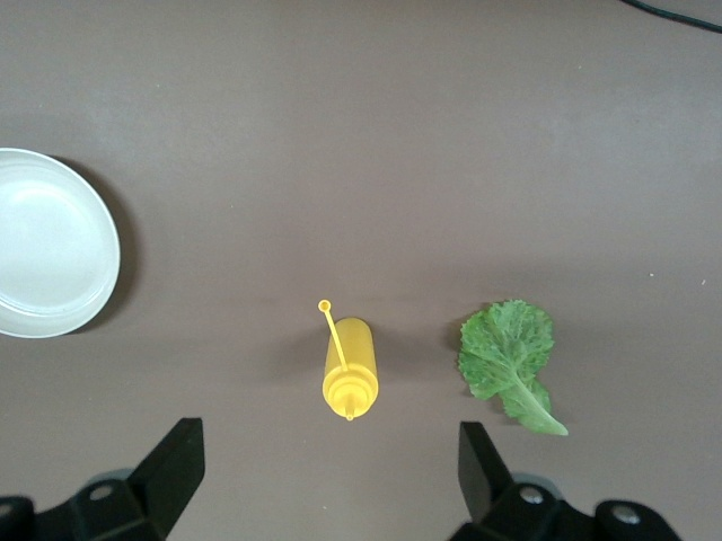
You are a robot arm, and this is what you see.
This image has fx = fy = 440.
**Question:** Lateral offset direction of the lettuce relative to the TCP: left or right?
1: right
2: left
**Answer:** 1

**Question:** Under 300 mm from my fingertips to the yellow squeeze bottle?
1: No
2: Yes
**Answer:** 2

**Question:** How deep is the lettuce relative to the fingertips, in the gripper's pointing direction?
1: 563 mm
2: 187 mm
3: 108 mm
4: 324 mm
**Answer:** 4

